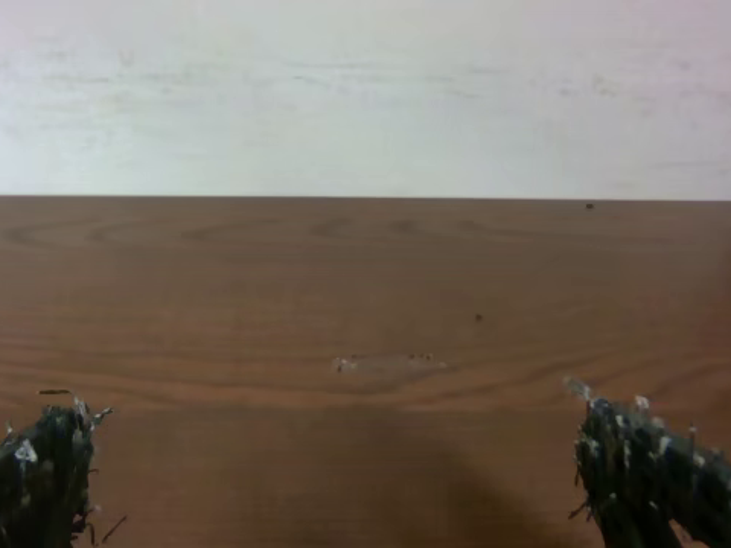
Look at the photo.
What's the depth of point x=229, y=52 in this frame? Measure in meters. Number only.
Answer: 0.525
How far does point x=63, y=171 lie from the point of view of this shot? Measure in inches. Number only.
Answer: 22.6
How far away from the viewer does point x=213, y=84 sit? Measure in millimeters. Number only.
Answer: 540
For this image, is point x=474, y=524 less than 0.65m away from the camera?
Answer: yes
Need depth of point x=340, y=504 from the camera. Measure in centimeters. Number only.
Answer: 26.7
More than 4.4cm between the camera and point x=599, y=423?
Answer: yes
